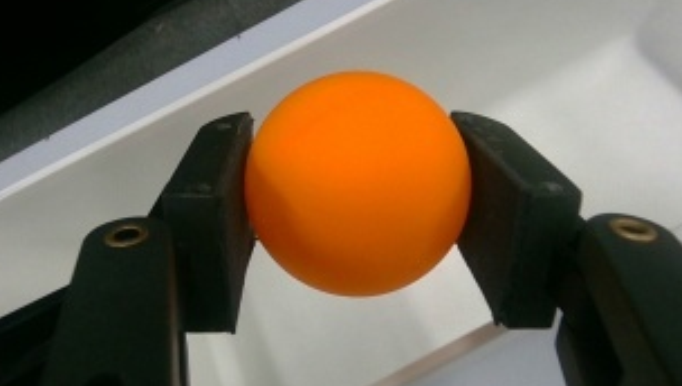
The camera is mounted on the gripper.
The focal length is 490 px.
Q: Depth-wise, the spot at x=140, y=46 or the spot at x=544, y=111: which comes first? Reply in plain English.
A: Between the spot at x=544, y=111 and the spot at x=140, y=46, the nearer to the camera turns out to be the spot at x=544, y=111.
Q: Depth-wise, the spot at x=126, y=25 or the spot at x=526, y=46: which comes first? Reply in plain English.
A: Between the spot at x=526, y=46 and the spot at x=126, y=25, the nearer to the camera turns out to be the spot at x=526, y=46.
Q: Depth-wise, the spot at x=579, y=256 or the spot at x=169, y=32: which comes first? Reply in plain English.
A: Between the spot at x=169, y=32 and the spot at x=579, y=256, the nearer to the camera turns out to be the spot at x=579, y=256.
Q: I'd like the distance from the camera to the spot at x=194, y=41. Reply in plain English.
A: In this image, the depth of the spot at x=194, y=41 is roughly 114.8 cm.
Q: How long would a straight line from the spot at x=140, y=46 to the spot at x=194, y=41 be? Reply in plain English.
A: As the crow flies, the spot at x=140, y=46 to the spot at x=194, y=41 is 15.1 cm.
